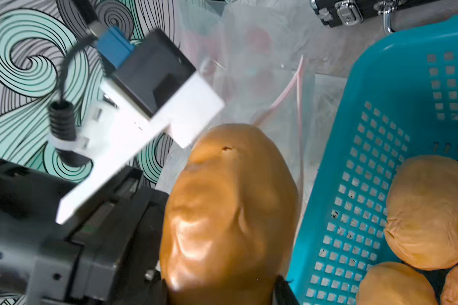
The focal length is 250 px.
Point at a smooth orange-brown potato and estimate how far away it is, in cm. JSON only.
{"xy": [231, 215], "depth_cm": 8.2}
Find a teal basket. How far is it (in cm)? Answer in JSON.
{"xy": [452, 84], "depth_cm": 21.1}
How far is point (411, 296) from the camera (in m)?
0.19
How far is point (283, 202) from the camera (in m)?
0.09
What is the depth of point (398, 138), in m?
0.25
